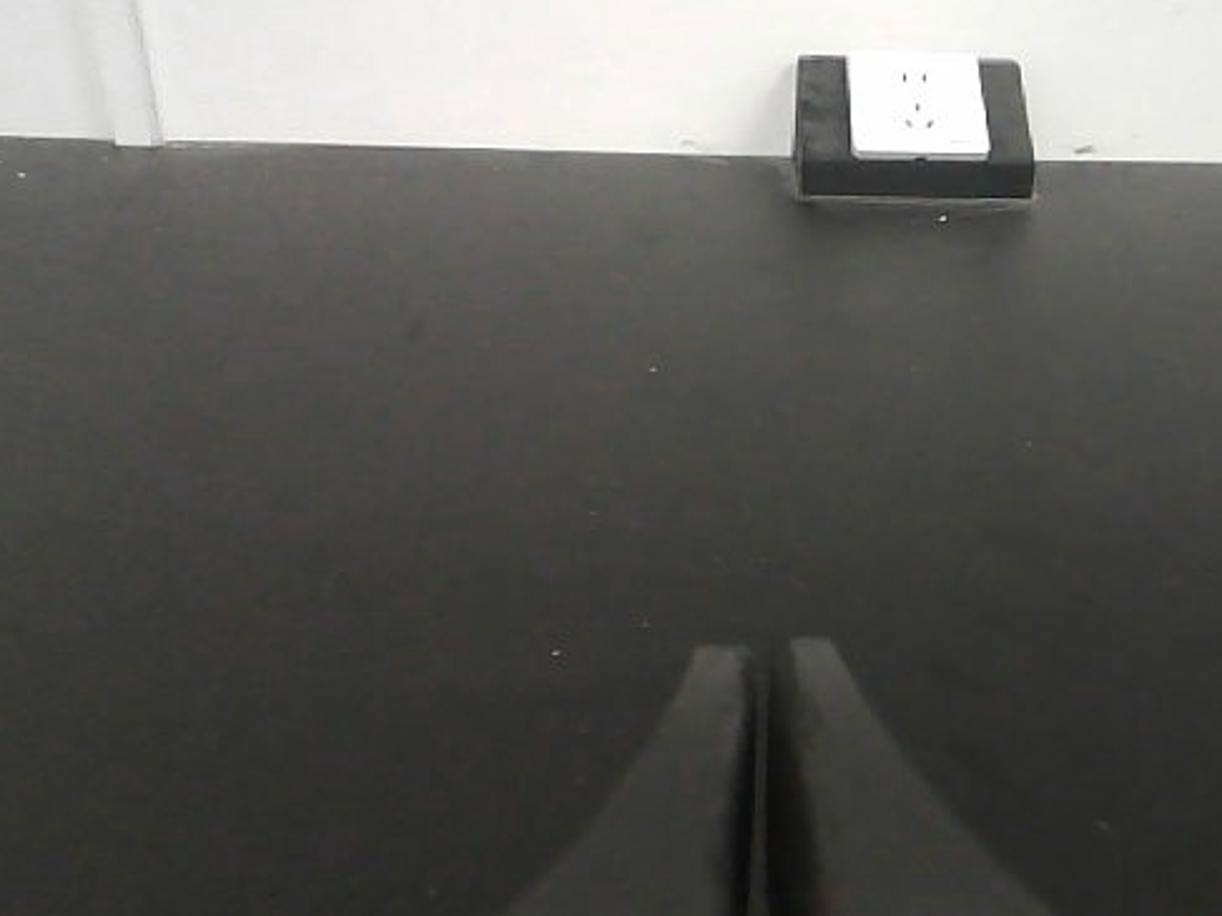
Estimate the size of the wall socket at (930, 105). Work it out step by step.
True size ≈ 8.5 cm
Endpoints: (851, 105), (984, 105)
Size in pixels = 984 − 851 = 133 px
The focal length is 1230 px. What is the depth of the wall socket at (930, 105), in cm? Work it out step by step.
Distance = focal length × true size / size in pixels = 1230 × 8.5 / 133 = 78.6 cm
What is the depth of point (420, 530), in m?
0.42
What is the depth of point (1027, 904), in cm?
7.3
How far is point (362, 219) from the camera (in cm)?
69.9
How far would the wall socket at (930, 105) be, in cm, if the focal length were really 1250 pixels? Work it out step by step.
Distance = focal length × true size / size in pixels = 1250 × 8.5 / 133 = 79.9 cm
